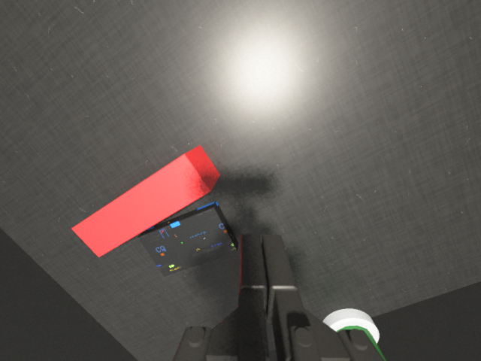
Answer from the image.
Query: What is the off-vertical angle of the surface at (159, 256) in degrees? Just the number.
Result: 90
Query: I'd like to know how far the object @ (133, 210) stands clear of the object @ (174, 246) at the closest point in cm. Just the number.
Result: 1.3
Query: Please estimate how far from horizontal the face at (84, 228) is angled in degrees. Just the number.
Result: 0
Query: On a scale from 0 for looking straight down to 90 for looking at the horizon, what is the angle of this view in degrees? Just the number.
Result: 18
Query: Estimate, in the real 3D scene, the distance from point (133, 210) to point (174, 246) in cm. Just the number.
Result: 9.4
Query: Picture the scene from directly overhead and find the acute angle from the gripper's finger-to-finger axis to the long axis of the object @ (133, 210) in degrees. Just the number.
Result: 33
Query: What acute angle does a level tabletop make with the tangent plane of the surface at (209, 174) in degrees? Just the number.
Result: 90
